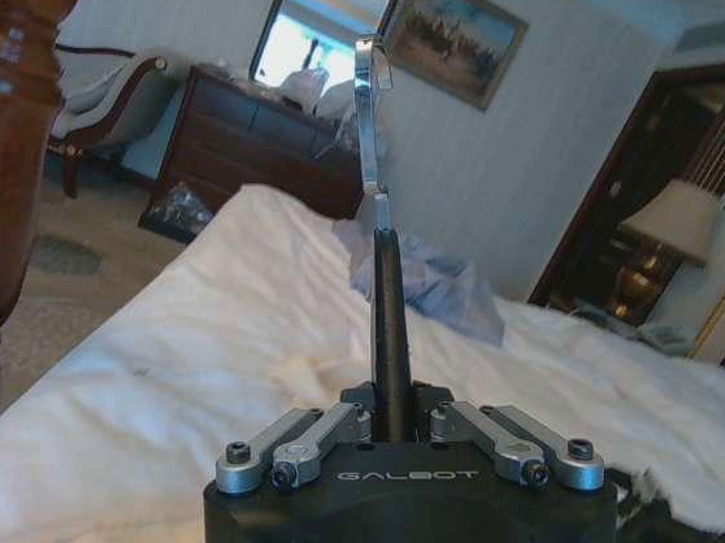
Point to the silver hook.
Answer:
(372,118)

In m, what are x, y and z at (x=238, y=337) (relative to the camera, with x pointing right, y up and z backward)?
(-0.155, -0.082, -0.640)

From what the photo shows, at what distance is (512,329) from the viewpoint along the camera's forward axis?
1.396 metres

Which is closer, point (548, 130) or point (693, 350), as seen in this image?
point (693, 350)

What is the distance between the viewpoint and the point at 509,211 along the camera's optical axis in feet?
12.191

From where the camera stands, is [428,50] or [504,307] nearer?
[504,307]

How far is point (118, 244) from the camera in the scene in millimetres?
2374

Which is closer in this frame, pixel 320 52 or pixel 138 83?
pixel 138 83

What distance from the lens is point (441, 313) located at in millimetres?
1145

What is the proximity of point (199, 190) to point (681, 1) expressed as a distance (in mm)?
3288

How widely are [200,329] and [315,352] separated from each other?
0.157m

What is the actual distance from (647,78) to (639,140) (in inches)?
17.25

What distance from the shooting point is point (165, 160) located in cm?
294.1

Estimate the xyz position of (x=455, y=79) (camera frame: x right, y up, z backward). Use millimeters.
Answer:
(617, 1271, -3409)

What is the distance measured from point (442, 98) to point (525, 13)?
2.442 ft

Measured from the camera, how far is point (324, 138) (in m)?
2.971

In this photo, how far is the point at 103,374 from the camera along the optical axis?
0.478 meters

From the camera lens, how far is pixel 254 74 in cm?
323.9
